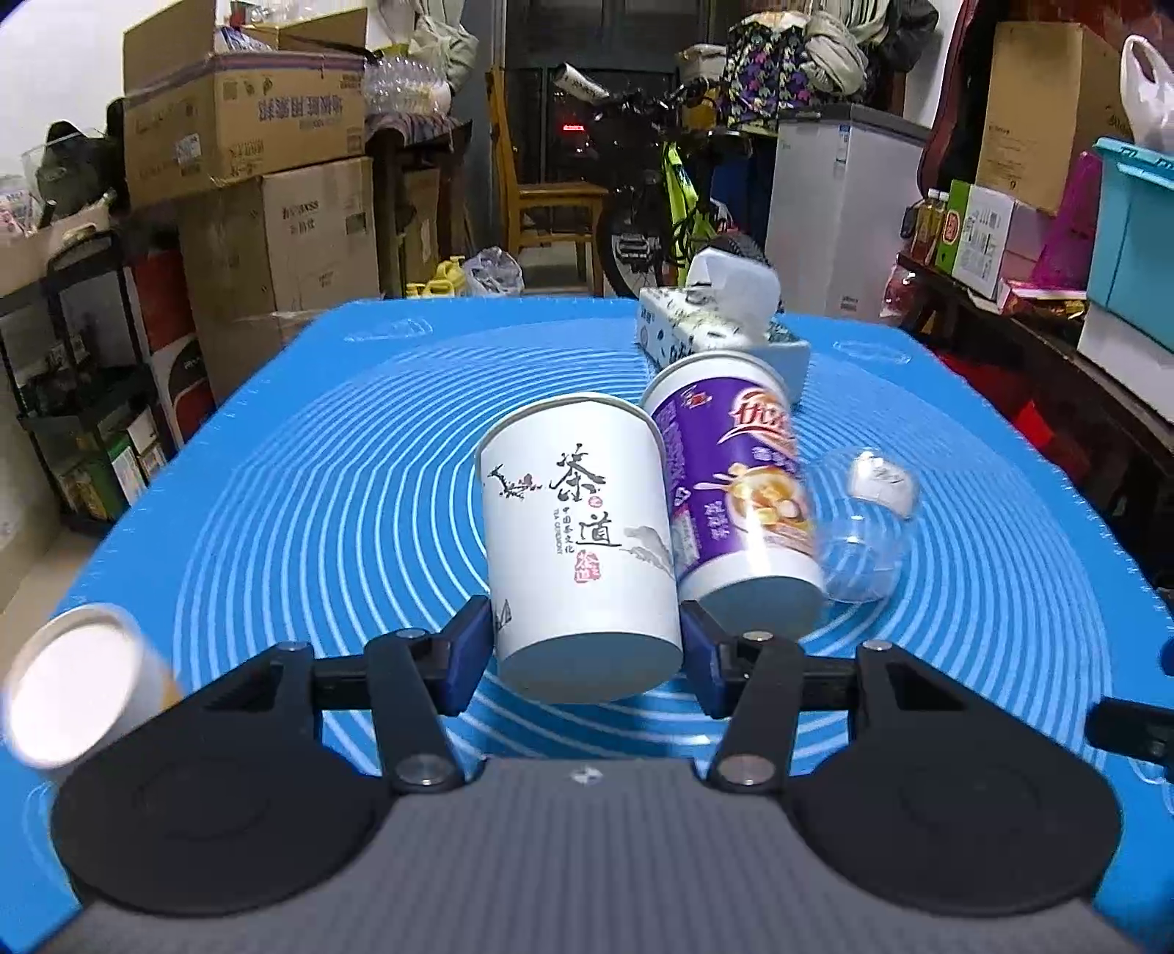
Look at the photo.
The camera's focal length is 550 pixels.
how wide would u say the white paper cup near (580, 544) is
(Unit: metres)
I'd put it at 0.049 metres.
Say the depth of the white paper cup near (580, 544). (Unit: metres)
I'd estimate 0.131 metres.
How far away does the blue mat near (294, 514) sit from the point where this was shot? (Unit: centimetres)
Depth: 25.7 centimetres.
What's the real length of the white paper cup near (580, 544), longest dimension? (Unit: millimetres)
That's around 86 millimetres.
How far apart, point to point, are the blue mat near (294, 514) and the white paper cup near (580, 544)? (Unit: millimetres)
197 millimetres
